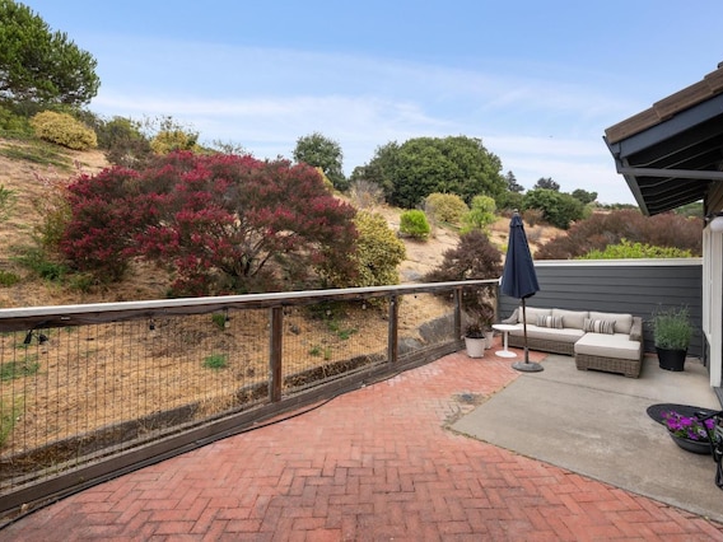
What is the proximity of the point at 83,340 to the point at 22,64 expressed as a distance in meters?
14.0

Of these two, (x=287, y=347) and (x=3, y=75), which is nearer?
(x=287, y=347)

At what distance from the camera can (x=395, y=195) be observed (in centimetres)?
2262

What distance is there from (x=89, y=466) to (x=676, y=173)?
462 centimetres

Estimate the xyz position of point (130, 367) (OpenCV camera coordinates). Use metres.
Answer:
(-2.77, 1.15, 4.47)

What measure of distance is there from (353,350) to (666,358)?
448 cm

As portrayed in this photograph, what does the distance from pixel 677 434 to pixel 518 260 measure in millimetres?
2738

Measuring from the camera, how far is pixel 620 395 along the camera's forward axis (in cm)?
390

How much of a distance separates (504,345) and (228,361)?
4.13 meters

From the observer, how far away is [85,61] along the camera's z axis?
14.7 metres

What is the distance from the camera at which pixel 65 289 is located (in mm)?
5479

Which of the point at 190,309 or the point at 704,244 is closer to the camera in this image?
the point at 190,309

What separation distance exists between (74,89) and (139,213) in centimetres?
1390

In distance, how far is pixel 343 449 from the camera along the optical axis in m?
2.81

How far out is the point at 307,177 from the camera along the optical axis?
624 cm

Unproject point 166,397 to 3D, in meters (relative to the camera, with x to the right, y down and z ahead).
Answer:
(-2.12, 1.38, 4.04)

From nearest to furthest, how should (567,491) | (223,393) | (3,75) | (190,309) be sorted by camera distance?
(567,491) < (190,309) < (223,393) < (3,75)

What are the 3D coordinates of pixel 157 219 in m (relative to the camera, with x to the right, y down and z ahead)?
(-2.91, -0.74, 5.30)

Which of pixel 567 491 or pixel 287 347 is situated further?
pixel 287 347

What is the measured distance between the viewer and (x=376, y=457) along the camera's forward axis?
2.68 metres

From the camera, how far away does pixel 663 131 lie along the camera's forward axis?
2.54 m

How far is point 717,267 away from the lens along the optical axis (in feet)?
12.8

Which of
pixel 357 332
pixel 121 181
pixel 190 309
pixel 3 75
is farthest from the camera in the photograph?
pixel 3 75
